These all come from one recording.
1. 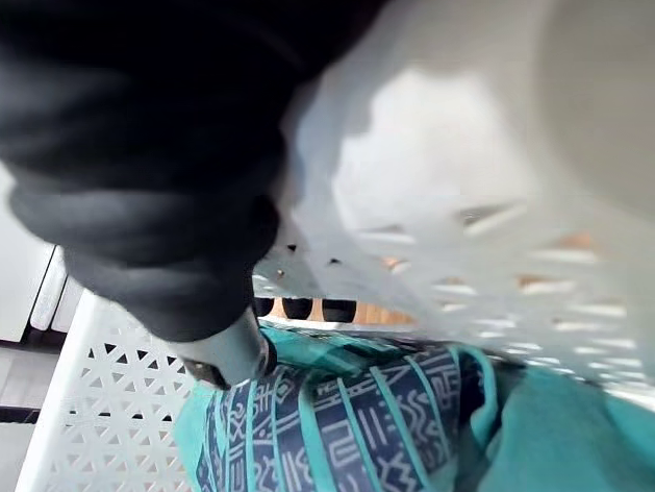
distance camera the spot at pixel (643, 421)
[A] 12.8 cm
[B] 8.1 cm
A
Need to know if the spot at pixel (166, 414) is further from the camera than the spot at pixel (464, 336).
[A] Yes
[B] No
A
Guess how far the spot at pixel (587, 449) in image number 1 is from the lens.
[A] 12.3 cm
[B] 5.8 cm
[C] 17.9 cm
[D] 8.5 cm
A
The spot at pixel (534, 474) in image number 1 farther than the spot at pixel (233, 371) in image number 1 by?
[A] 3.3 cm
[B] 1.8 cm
A
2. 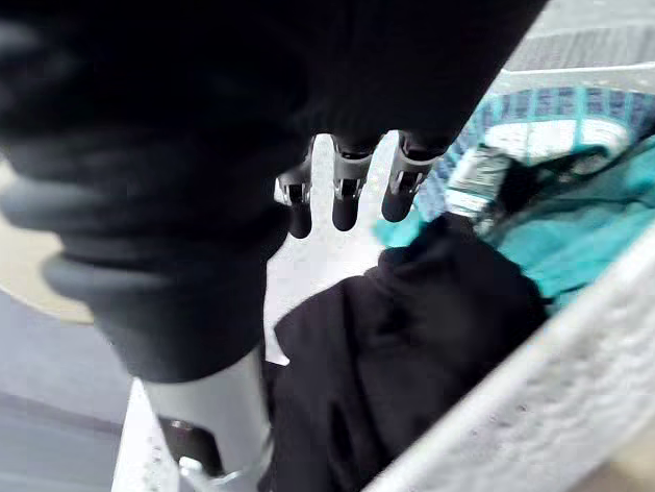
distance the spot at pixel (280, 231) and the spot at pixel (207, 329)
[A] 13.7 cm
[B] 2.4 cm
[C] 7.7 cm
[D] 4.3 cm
B
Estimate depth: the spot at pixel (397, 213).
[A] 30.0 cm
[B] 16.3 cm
B
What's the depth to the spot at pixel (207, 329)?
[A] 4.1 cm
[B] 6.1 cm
B
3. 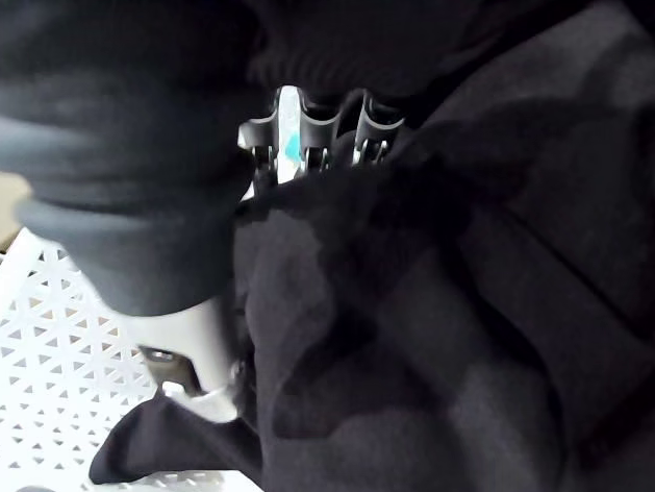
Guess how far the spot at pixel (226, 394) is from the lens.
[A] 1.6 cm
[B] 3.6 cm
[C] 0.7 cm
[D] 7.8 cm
D
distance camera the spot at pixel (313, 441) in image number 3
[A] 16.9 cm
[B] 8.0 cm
B
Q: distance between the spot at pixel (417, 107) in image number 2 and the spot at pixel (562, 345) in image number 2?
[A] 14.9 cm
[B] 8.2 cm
B
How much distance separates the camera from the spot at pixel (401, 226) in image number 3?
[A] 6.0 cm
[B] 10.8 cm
B
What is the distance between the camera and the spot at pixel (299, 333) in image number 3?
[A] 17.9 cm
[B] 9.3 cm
B
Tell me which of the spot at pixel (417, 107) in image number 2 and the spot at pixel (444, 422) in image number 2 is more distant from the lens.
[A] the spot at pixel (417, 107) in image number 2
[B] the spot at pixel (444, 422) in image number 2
B
